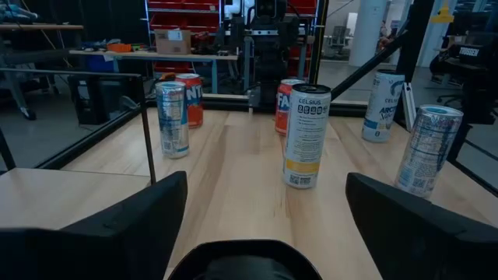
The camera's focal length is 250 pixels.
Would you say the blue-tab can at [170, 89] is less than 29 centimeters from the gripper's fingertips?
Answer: No
